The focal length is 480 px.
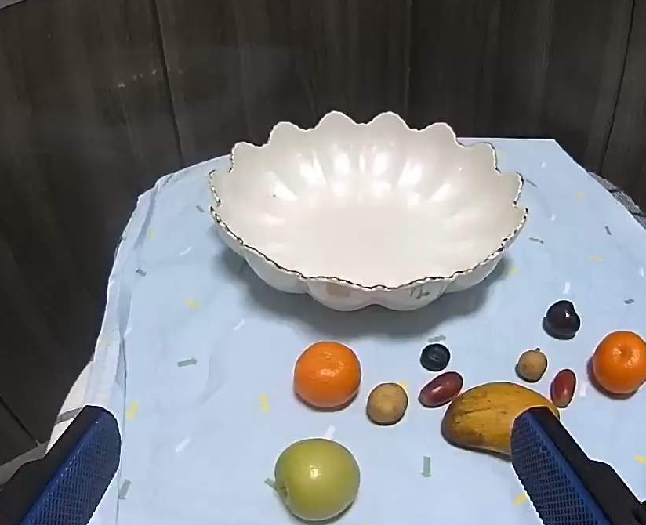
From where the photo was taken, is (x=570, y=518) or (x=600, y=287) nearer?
(x=570, y=518)

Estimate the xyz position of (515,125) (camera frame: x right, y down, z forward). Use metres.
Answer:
(0.299, -0.213, 0.686)

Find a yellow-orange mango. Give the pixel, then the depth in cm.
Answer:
[485,412], 27.7 cm

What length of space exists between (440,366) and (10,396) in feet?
2.101

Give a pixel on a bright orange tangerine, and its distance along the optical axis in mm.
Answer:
[326, 374], 304 mm

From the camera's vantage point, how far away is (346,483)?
0.789 feet

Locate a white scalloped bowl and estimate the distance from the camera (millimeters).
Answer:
(367, 211), 490 millimeters

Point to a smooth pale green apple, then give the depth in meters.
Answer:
[317, 480], 0.235 meters

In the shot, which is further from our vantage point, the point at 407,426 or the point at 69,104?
the point at 69,104

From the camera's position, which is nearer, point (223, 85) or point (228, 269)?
point (228, 269)

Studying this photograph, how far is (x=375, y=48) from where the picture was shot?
738mm

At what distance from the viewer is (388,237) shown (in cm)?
45.4

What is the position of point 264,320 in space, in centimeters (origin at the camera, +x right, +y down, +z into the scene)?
(-4.6, 4.6, 38.0)

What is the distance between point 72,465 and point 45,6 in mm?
523

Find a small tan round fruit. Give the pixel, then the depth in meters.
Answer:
[387, 403], 0.298 meters

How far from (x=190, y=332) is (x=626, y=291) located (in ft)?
1.279

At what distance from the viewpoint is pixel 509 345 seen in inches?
13.90

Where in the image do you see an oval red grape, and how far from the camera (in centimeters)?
(440, 388), 31.2 centimeters

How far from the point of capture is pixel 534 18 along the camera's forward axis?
0.570 meters

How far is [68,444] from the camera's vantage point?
0.276 ft

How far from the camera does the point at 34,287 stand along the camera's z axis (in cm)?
56.6

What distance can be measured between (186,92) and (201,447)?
45.7cm

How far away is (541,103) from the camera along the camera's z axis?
0.630 m
